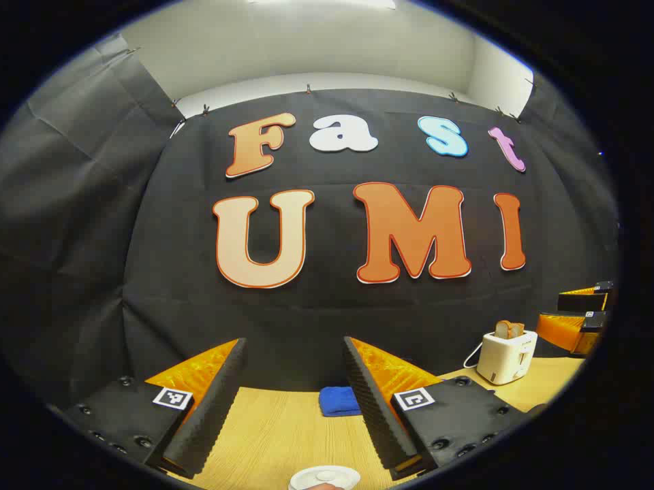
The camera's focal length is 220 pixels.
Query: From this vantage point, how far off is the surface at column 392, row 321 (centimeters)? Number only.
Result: 56.9
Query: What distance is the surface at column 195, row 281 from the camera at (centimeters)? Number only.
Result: 56.3
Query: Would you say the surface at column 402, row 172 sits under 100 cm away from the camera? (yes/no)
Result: Yes
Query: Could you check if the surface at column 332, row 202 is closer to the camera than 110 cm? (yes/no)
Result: Yes
